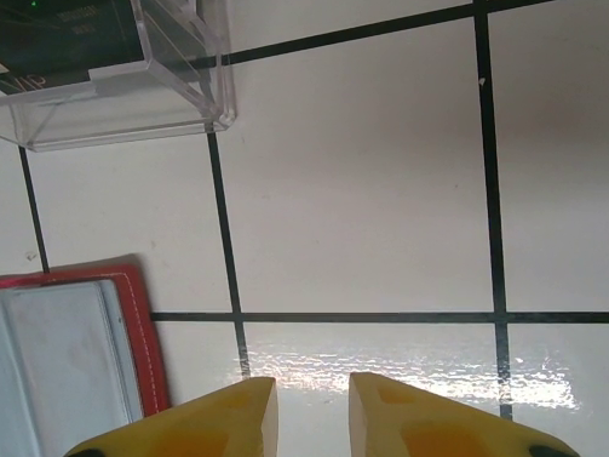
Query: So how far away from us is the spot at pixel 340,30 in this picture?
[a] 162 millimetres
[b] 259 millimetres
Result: [a]
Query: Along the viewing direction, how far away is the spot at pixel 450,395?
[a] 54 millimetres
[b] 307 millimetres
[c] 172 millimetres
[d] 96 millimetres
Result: [c]
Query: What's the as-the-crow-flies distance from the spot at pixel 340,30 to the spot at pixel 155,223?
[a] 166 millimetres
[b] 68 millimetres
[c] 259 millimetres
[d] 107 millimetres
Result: [d]
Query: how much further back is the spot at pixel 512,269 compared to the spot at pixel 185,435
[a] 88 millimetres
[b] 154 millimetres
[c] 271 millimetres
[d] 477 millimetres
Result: [a]
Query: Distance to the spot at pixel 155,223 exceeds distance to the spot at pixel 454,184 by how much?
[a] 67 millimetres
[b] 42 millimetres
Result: [b]
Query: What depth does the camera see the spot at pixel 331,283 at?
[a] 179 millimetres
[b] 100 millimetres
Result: [a]
